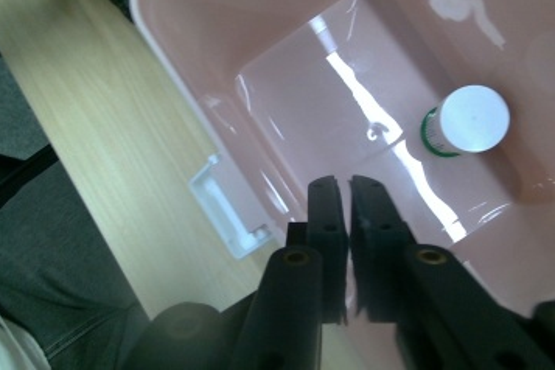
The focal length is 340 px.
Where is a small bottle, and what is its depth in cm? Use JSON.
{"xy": [465, 125], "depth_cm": 19.8}
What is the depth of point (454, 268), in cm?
6.6
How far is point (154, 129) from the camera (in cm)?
27.8
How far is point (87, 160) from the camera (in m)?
0.283
